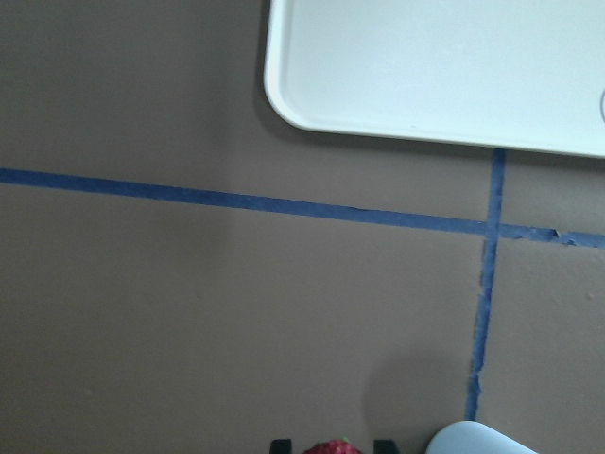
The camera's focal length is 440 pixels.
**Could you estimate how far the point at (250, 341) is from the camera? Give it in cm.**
The depth is 30.0 cm.

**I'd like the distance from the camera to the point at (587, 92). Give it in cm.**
I'd say 32.4 cm.

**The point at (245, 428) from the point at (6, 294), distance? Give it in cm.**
~18.2 cm

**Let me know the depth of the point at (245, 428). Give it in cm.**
It's about 29.8 cm away.

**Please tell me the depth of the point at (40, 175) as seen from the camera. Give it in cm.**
It's 29.2 cm away.

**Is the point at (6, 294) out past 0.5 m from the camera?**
no

